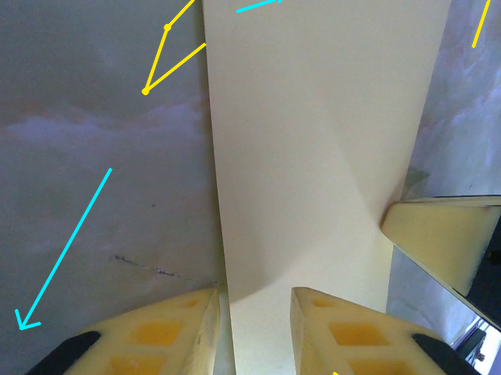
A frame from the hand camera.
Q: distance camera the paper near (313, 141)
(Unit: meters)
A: ~0.098 m
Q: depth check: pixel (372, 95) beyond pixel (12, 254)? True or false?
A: true
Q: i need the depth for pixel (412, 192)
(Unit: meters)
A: ~0.153 m
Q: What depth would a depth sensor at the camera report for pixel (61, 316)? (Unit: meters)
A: ~0.067 m
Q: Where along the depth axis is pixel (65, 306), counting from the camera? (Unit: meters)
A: ~0.067 m
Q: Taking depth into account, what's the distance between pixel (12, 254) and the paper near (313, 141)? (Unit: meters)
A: ~0.082 m
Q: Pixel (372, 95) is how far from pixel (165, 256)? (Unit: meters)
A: ~0.089 m
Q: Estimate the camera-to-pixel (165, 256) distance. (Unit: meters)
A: ~0.078 m
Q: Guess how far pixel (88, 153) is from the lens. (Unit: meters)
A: ~0.061 m
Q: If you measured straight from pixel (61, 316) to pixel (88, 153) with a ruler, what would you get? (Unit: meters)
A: ~0.037 m
